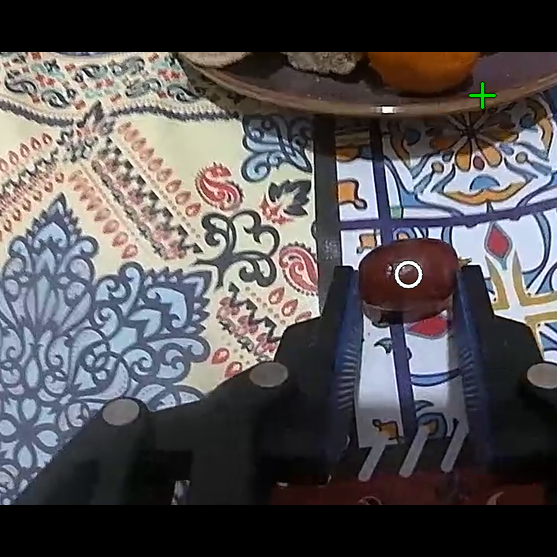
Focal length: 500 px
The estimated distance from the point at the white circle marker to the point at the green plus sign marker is 6 centimeters.
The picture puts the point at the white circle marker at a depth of 12 centimeters.
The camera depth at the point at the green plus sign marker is 13 centimeters.
